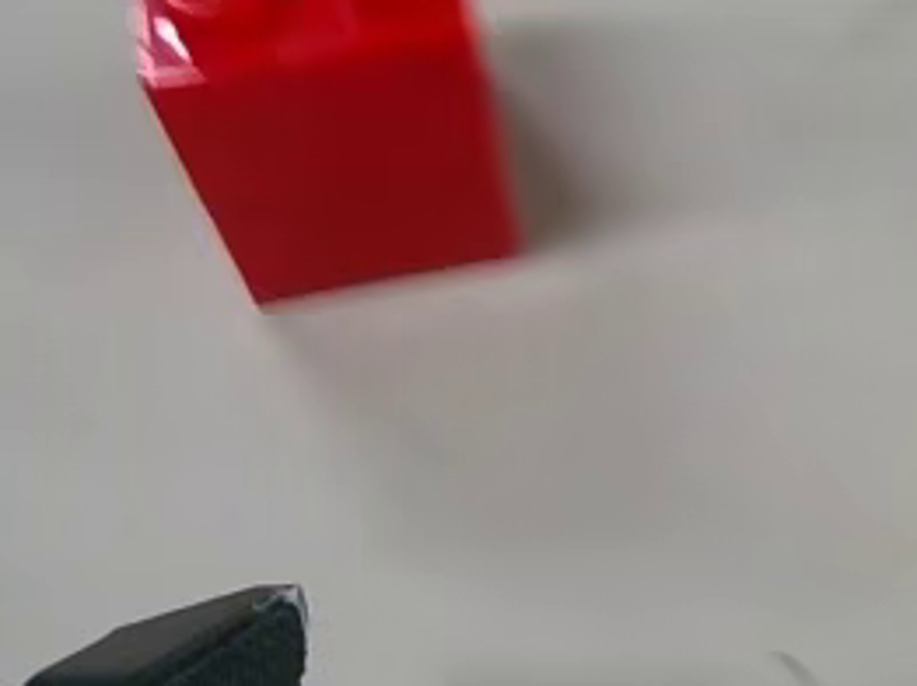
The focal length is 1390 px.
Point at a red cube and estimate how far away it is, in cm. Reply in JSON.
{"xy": [323, 50], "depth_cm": 13.0}
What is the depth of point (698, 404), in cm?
14.9
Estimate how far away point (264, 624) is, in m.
0.093
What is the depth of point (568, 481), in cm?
14.5
